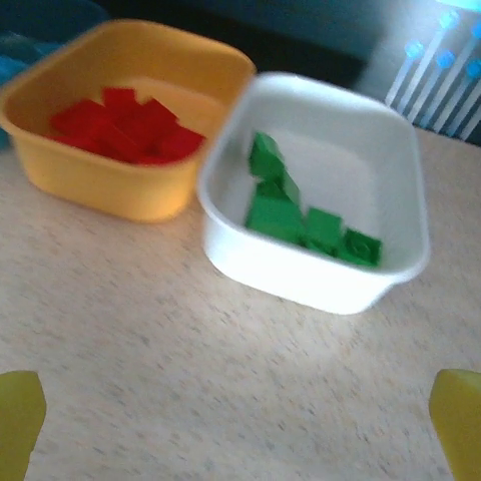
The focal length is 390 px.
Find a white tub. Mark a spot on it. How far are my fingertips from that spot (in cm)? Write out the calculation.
Where the fingertips would meet: at (235, 390), depth ~ 9.3 cm
White tub: at (289, 276), depth ~ 25.9 cm
Forward = object depth - fingertip depth = 25.9 - 9.3 = 16.6 cm
Right of the fingertips ~ 3.8 cm
Down from the fingertips ~ -1.4 cm
Straight-line distance = sqrt(forward**2 + right**2 + down**2) = sqrt(16.6**2 + 3.8**2 + (-1.4)**2) = 17.1 cm
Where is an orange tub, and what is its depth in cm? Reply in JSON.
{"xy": [108, 184], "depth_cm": 27.9}
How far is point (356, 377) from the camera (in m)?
0.262
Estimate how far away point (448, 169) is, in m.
0.460
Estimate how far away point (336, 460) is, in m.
0.224
